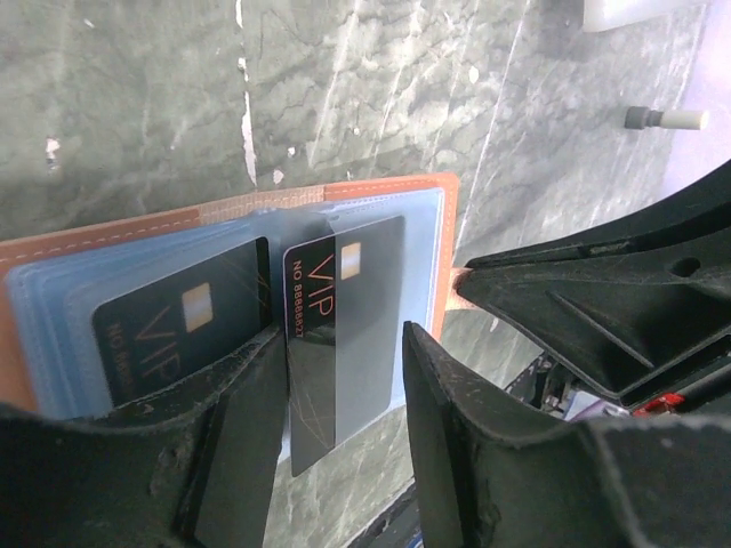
Locate the salmon card holder and estimate the distance from the camera (cm).
Answer: (388, 186), 16.9 cm
